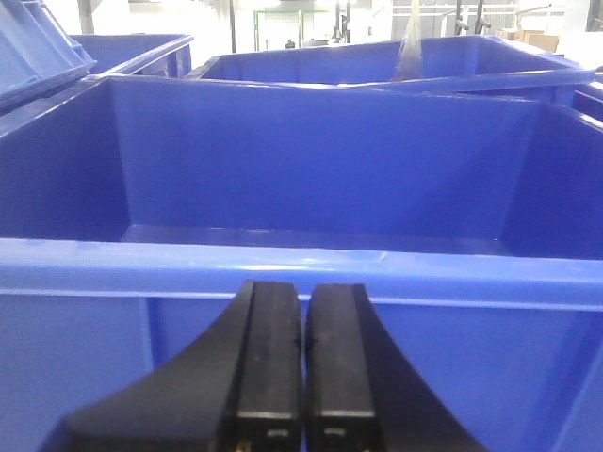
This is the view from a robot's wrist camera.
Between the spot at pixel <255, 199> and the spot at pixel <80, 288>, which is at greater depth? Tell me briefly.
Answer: The spot at pixel <255, 199> is the more distant one.
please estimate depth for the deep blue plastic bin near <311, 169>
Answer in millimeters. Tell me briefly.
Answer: That's 511 millimeters.
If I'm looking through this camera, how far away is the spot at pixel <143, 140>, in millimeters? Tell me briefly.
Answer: I'd estimate 499 millimeters.
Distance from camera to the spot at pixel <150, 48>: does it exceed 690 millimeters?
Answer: yes
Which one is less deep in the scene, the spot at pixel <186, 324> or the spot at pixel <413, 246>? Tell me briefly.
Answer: I'd say the spot at pixel <186, 324>.
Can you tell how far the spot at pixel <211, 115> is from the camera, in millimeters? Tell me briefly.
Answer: It's about 490 millimeters away.
